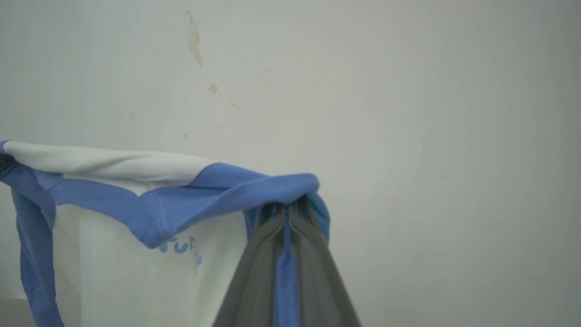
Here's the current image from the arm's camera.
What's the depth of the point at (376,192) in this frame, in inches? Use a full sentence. The range from the camera to the point at (376,192) is 12.8 inches.
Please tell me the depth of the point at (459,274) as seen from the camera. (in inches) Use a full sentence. Measured from the camera, the point at (459,274) is 12.6 inches away.
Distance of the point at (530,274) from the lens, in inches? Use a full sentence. The estimated depth of the point at (530,274) from the camera is 11.8 inches.
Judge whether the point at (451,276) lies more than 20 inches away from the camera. no
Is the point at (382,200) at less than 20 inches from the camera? yes
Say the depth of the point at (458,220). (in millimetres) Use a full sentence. Measured from the camera, the point at (458,220) is 308 millimetres away.
